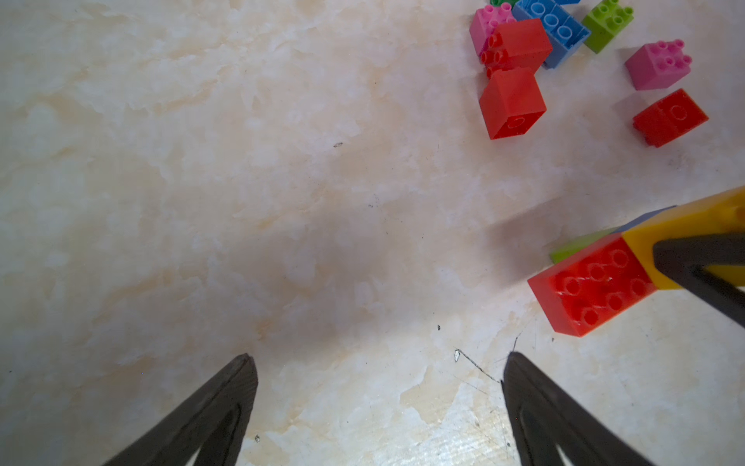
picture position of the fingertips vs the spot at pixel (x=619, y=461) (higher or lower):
higher
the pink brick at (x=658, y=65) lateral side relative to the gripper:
right
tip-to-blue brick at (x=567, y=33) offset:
right 17 centimeters, then up 13 centimeters, then forward 22 centimeters
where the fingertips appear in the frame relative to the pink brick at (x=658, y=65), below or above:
below
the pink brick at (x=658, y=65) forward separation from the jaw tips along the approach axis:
20 centimeters
